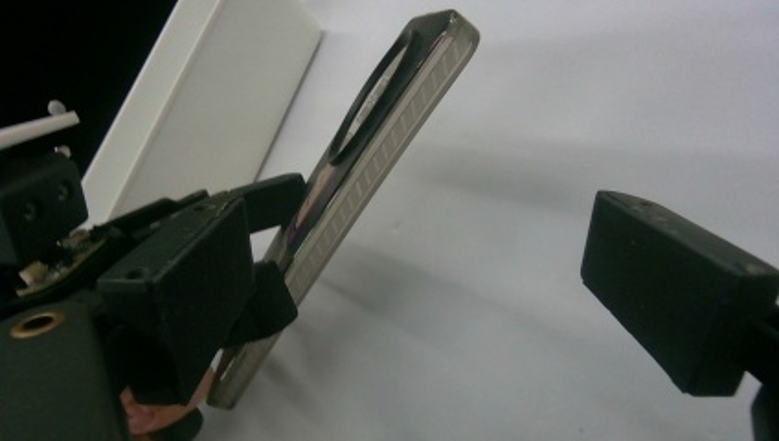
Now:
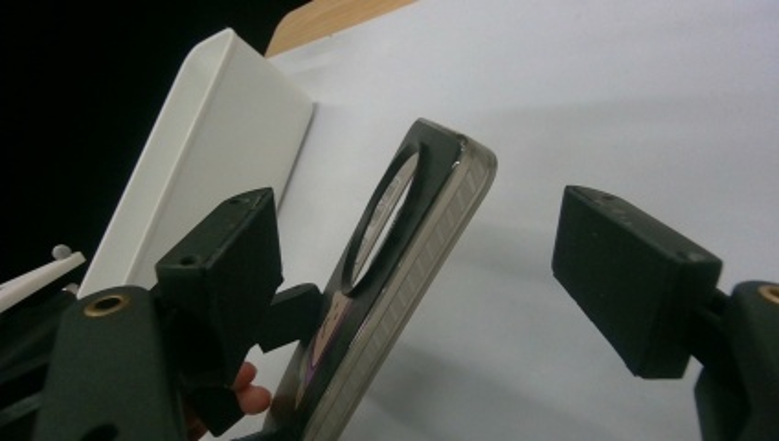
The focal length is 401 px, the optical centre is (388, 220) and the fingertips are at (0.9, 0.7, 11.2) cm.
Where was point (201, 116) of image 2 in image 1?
[210, 26]
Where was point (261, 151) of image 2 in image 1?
[266, 72]
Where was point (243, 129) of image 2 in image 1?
[250, 46]
